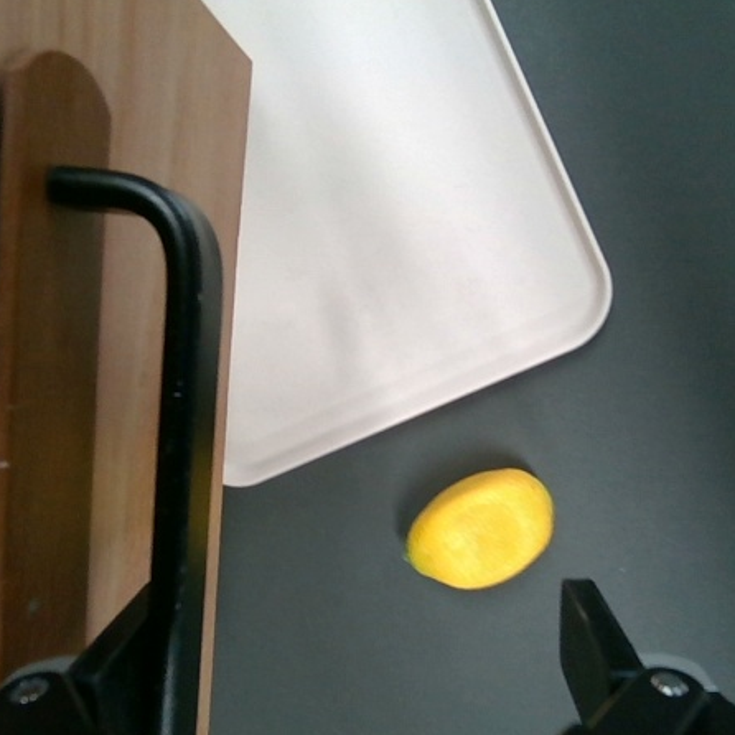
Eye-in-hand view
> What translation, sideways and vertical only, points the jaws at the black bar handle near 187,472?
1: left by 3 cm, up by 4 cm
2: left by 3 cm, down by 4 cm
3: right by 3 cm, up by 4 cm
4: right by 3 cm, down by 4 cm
1
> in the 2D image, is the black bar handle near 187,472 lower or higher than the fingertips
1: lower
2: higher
2
